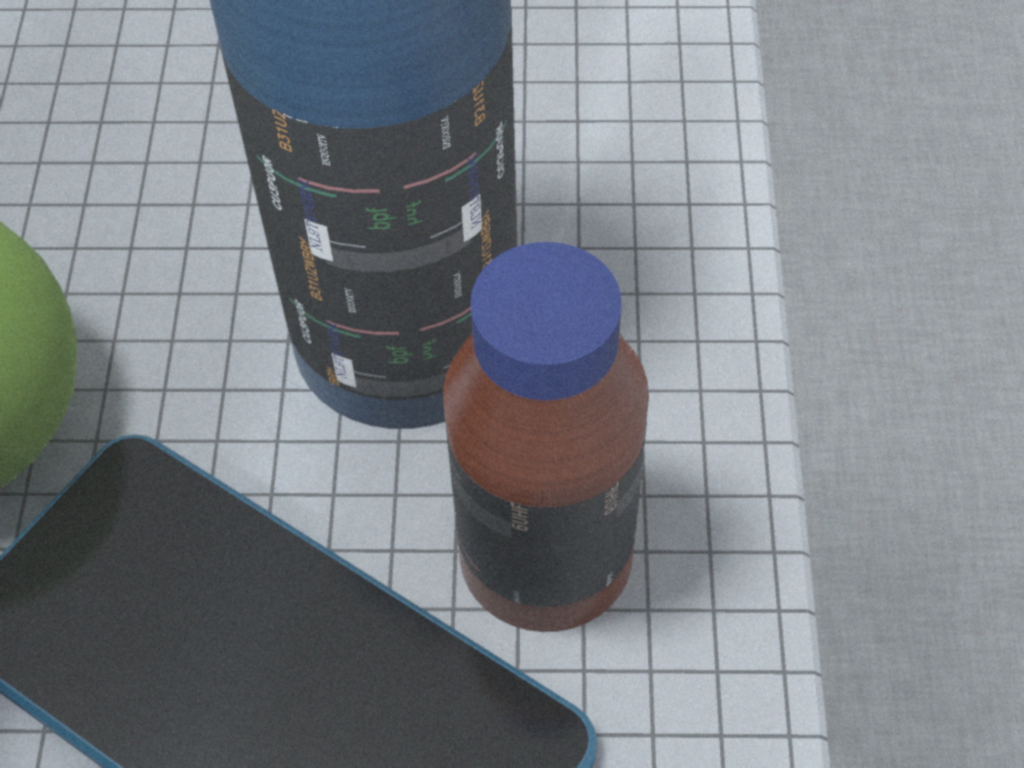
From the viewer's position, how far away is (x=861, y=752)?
1339 mm

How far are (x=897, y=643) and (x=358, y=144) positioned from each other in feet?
3.789

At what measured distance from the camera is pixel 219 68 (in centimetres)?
50.3

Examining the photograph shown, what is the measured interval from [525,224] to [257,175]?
120 millimetres

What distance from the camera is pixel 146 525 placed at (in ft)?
1.330

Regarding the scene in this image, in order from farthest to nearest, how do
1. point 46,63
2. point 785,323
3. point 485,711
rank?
point 46,63, point 785,323, point 485,711

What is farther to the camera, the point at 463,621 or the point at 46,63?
the point at 46,63

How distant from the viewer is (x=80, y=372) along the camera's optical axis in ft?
1.447

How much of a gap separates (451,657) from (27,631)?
0.342ft

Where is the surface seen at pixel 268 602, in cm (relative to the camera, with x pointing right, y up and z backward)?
(-6.0, -5.4, -39.3)

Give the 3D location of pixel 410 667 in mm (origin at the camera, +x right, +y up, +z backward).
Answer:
(-24, -68, -383)

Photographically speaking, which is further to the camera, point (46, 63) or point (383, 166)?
point (46, 63)

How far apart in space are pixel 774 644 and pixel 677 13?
21.9 centimetres

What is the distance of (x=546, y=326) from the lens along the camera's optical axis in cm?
31.3

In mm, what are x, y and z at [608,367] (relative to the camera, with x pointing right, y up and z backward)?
(19, 3, -321)

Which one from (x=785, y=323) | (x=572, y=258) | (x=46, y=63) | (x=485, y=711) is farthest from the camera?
(x=46, y=63)

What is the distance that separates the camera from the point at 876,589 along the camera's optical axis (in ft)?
4.658

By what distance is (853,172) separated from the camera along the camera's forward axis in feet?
5.515

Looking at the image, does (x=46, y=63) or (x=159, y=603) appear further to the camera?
(x=46, y=63)

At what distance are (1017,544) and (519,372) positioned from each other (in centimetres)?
122.6

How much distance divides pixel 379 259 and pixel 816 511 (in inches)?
45.26

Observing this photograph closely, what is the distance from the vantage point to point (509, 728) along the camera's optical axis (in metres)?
0.374

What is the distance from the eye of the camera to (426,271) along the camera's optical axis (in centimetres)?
37.3
